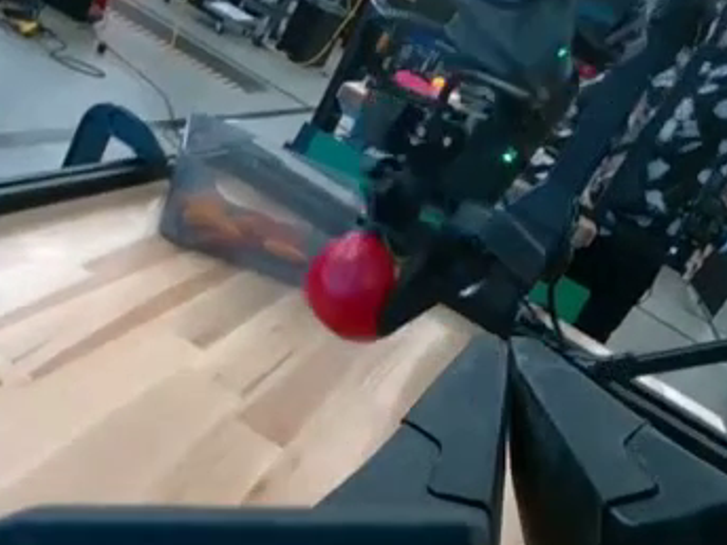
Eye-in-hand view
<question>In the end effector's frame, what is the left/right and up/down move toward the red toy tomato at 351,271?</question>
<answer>left: 7.1 cm, down: 10.2 cm</answer>
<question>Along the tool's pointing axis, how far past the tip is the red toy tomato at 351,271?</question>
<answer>~30.2 cm</answer>
